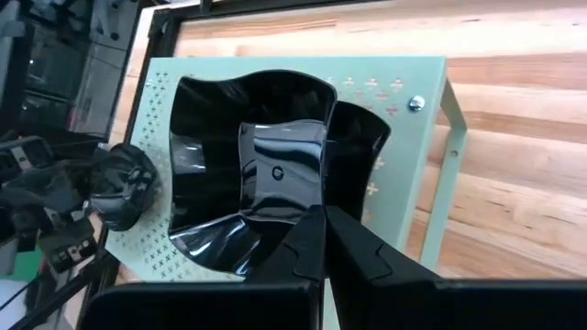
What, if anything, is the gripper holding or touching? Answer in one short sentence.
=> The gripper's black fingers appear to be at the edge of the glossy black curved pieces, but it isn't clear whether they are gripping them.
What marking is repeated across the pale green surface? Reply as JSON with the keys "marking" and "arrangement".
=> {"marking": "small plus-shaped crosses", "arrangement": "rows"}
If you measured from the camera, how much farther would the surface at column 382, row 82 be than the surface at column 317, row 127 in centimeters? Roughly is fine. Don't use digits.
=> Five centimetres.
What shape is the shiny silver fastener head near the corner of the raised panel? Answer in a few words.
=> Round.
Range to the surface at column 228, row 42 in centimeters? Roughly is fine. Don't use digits.
=> Fifty-one centimetres.
